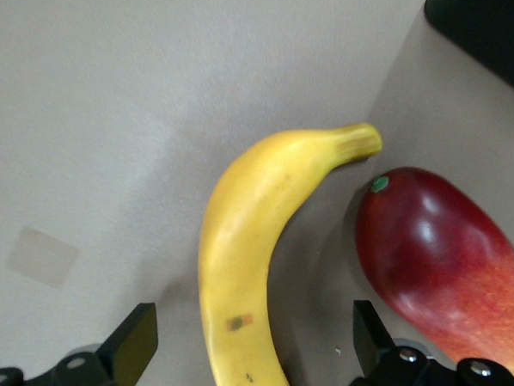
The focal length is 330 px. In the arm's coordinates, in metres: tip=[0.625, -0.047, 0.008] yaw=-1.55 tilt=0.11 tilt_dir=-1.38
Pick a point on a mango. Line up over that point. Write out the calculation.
Mango: pixel (447, 261)
Spot straight below the gripper: (256, 309)
Error right in the image: about 0.079 m
Error up in the image: about 0.030 m
Image right, in the arm's axes = (cos(yaw), sin(yaw)) = (cos(-1.55), sin(-1.55)) = (0.021, -1.000)
Image up, in the arm's axes = (-sin(yaw), cos(yaw)) = (1.000, 0.021)
Move = error right * image right + error up * image up = 0.079 * (0.021, -1.000) + 0.030 * (1.000, 0.021) = (0.032, -0.078) m
Goal = tip + move = (0.625, -0.047) + (0.032, -0.078) = (0.657, -0.125) m
Length of the move = sqrt(0.032^2 + (-0.078)^2) = 0.084 m
Lined up to begin with (within 0.02 m)? 0.084 >= 0.02, so no
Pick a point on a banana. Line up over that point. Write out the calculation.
Banana: pixel (258, 257)
Spot straight below the gripper: (256, 309)
Error right in the image: about 0.002 m
Error up in the image: about 0.031 m
Image right, in the arm's axes = (cos(yaw), sin(yaw)) = (cos(-1.55), sin(-1.55)) = (0.021, -1.000)
Image up, in the arm's axes = (-sin(yaw), cos(yaw)) = (1.000, 0.021)
Move = error right * image right + error up * image up = 0.002 * (0.021, -1.000) + 0.031 * (1.000, 0.021) = (0.031, -0.001) m
Goal = tip + move = (0.625, -0.047) + (0.031, -0.001) = (0.656, -0.048) m
Length of the move = sqrt(0.031^2 + (-0.001)^2) = 0.031 m
Lined up to begin with (within 0.02 m)? 0.031 >= 0.02, so no
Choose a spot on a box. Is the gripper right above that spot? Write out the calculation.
Box: pixel (498, 25)
Spot straight below the gripper: (256, 309)
Error right in the image: about 0.118 m
Error up in the image: about 0.136 m
Image right, in the arm's axes = (cos(yaw), sin(yaw)) = (cos(-1.55), sin(-1.55)) = (0.021, -1.000)
Image up, in the arm's axes = (-sin(yaw), cos(yaw)) = (1.000, 0.021)
Move = error right * image right + error up * image up = 0.118 * (0.021, -1.000) + 0.136 * (1.000, 0.021) = (0.138, -0.115) m
Goal = tip + move = (0.625, -0.047) + (0.138, -0.115) = (0.763, -0.162) m
Length of the move = sqrt(0.138^2 + (-0.115)^2) = 0.180 m
Lined up (within 0.02 m)? 0.180 >= 0.02, so no
